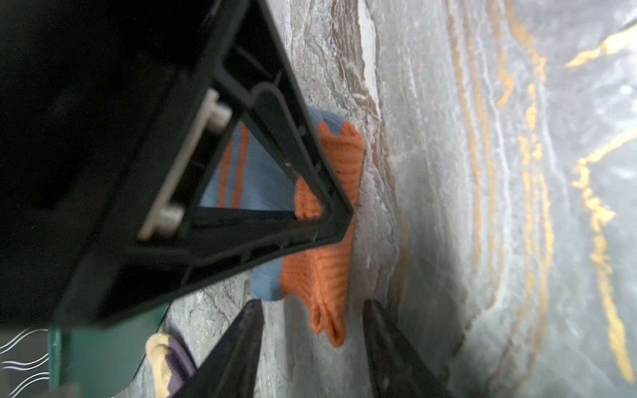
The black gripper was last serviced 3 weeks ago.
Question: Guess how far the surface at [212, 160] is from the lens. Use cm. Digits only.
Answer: 4.9

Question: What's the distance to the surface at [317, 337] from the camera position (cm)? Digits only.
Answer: 11.7

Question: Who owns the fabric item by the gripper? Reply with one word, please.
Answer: Unknown

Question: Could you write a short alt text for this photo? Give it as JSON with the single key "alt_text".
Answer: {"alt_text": "A black robotic gripper over a blue and orange piece of fabric on a grey, streaked surface"}

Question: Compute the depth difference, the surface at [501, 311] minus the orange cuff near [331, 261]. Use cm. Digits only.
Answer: -2.4

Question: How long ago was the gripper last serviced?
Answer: The gripper was last serviced 3 weeks ago.

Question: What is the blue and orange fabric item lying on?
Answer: It is lying on a grey surface with yellowish-orange streaks.

